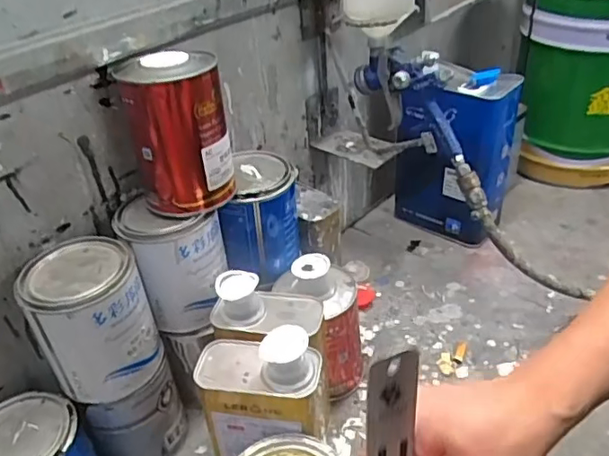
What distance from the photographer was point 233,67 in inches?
27.22

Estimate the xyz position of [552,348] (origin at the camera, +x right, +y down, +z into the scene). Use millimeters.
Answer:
(161, 78, 361)

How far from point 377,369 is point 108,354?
1.084 ft

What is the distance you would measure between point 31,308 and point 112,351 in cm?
8.5

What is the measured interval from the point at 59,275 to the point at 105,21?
0.794 feet

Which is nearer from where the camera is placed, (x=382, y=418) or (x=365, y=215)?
(x=382, y=418)

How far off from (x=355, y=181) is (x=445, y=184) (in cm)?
17.3

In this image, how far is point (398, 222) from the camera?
1.016 metres

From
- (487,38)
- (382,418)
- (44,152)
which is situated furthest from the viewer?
(487,38)

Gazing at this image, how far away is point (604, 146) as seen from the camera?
3.412 feet

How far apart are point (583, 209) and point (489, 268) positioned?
25.8cm

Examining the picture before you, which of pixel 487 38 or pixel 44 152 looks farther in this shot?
pixel 487 38

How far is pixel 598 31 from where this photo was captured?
3.020 feet

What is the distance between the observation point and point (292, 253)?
69.1cm

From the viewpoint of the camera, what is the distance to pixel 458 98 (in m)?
0.806

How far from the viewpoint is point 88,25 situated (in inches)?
20.16

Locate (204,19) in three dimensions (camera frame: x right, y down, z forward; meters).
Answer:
(-0.108, -0.225, 0.602)

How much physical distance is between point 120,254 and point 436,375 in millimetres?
426

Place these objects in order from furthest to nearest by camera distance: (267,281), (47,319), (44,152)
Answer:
(267,281), (44,152), (47,319)

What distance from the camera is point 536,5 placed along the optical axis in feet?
3.178

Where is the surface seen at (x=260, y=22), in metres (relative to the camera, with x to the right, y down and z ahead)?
(-0.054, -0.254, 0.691)

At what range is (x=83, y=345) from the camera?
51.8 cm
